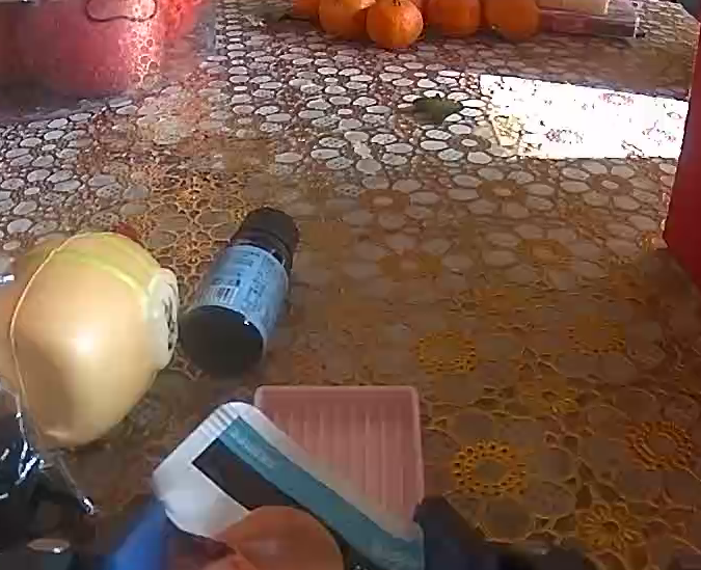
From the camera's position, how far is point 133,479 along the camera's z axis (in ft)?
0.614

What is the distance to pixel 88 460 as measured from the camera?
0.192 metres

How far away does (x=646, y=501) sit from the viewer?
178mm

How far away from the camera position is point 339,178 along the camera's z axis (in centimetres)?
31.8

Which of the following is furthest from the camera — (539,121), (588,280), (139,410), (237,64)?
(237,64)

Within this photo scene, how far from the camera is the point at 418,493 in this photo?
173 millimetres

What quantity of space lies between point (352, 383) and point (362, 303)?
0.037m

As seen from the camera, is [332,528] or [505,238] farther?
[505,238]

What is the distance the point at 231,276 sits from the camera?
0.710 feet

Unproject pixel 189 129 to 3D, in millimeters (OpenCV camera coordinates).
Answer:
(-77, -76, 365)

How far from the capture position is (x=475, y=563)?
96mm

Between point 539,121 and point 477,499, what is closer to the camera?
point 477,499

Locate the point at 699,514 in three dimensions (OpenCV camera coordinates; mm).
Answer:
(88, 56, 174)

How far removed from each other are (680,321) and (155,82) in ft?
1.012

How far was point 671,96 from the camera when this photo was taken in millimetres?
402

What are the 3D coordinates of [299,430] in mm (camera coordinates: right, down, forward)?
(-12, 36, 190)

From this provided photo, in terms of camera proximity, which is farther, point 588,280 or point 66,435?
point 588,280

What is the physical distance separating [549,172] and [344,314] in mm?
131

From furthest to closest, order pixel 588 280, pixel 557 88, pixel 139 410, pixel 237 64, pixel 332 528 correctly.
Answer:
pixel 237 64 → pixel 557 88 → pixel 588 280 → pixel 139 410 → pixel 332 528

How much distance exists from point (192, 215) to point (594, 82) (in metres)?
0.247

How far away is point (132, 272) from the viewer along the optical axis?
0.191 m

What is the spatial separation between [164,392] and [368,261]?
88 millimetres

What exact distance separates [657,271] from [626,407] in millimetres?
75
